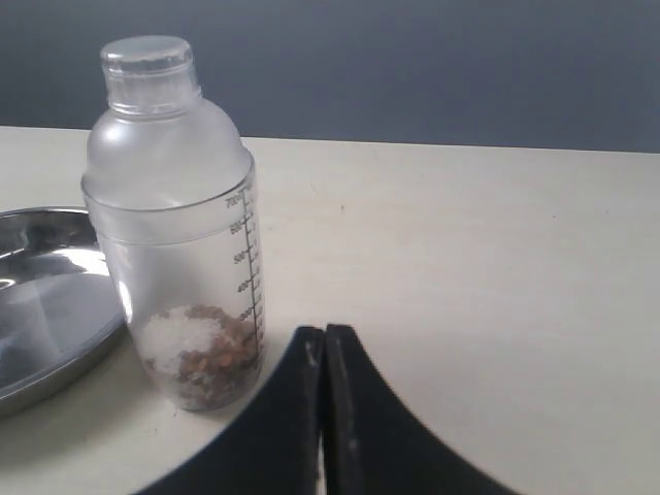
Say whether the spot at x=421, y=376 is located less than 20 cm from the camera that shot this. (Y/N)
N

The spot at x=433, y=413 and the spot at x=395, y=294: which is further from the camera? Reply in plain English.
The spot at x=395, y=294, by depth.

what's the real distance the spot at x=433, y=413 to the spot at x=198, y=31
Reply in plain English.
Estimated: 77.1 cm.

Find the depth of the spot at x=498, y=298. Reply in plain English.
I'd estimate 36.8 cm.

